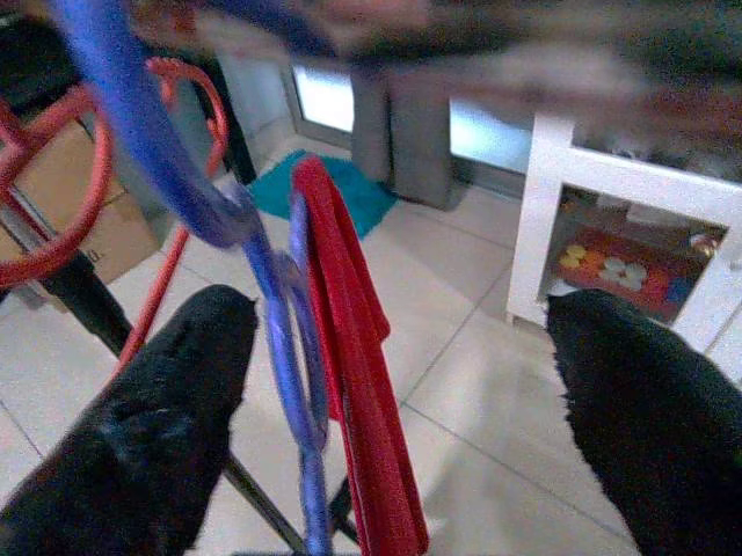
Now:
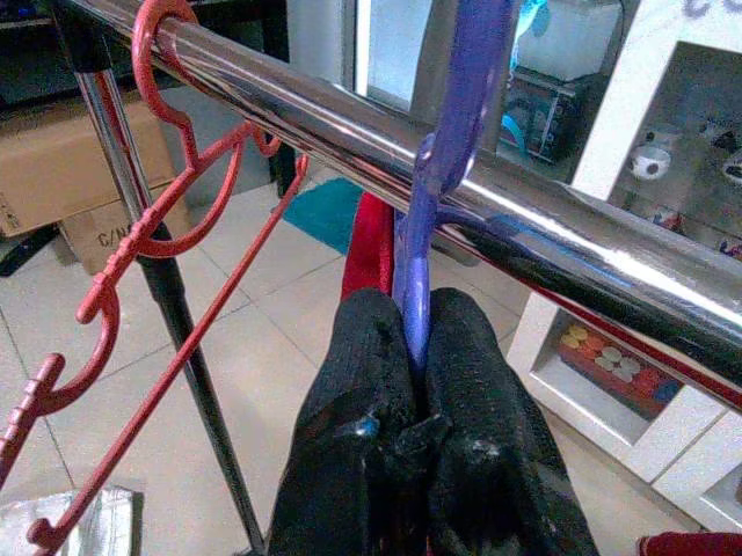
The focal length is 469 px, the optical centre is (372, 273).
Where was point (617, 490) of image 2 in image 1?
hidden
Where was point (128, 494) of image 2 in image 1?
hidden
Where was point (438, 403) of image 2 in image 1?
on the gripper
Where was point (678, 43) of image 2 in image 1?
out of view
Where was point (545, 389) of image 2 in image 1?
hidden
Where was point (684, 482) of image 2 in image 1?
hidden
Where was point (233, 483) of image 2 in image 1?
[251, 497]
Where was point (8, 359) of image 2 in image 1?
out of view
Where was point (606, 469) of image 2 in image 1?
hidden
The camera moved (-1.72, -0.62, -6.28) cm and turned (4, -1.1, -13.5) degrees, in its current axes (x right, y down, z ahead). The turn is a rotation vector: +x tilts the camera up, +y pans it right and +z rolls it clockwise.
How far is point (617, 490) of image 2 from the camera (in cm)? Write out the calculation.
Match in image 1: hidden, so can't triangulate
Depth ≈ 92.8 cm
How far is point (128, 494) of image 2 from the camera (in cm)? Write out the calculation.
Match in image 1: hidden, so can't triangulate
Depth ≈ 88.8 cm
